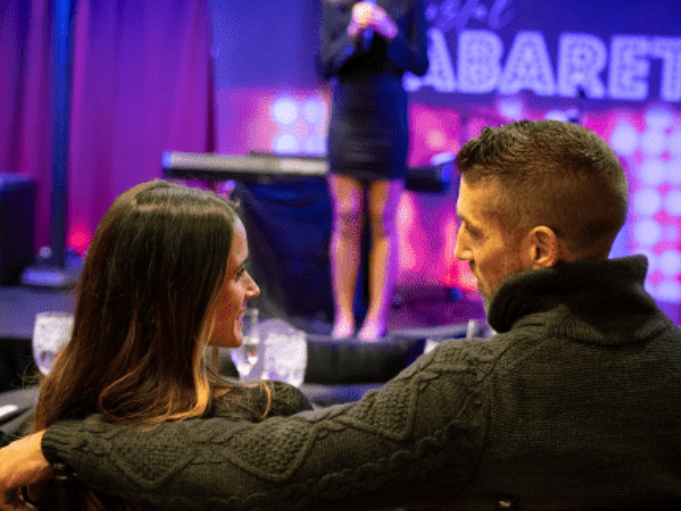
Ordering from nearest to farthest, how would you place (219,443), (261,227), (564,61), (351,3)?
(219,443) < (351,3) < (261,227) < (564,61)

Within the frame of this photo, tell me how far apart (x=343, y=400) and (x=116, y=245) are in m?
1.15

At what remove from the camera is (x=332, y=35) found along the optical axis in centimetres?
325

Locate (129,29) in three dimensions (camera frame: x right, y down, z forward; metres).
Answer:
(-1.49, -1.60, 5.59)

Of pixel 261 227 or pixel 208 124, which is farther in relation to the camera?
pixel 208 124

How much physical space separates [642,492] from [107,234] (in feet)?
2.35

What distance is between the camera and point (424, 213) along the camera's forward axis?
19.3ft

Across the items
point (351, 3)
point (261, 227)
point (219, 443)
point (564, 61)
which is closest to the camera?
point (219, 443)

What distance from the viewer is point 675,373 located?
889 mm

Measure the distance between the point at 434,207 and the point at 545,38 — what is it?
57.4 inches

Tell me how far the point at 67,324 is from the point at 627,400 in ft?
3.85

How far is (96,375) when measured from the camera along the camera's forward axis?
100cm

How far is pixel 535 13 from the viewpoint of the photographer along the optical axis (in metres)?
5.68

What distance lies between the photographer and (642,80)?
5.64 metres

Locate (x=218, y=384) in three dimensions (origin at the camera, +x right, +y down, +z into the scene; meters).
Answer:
(-0.17, 0.18, 1.09)

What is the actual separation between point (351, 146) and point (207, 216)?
2.33 metres

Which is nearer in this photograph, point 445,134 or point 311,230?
point 311,230

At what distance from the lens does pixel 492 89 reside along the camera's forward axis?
5.72 m

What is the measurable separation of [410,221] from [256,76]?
61.9 inches

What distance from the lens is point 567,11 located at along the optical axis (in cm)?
566

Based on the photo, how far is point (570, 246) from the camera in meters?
0.97

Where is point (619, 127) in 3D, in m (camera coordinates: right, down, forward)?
(2.07, -0.95, 5.75)

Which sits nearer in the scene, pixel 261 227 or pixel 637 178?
pixel 261 227
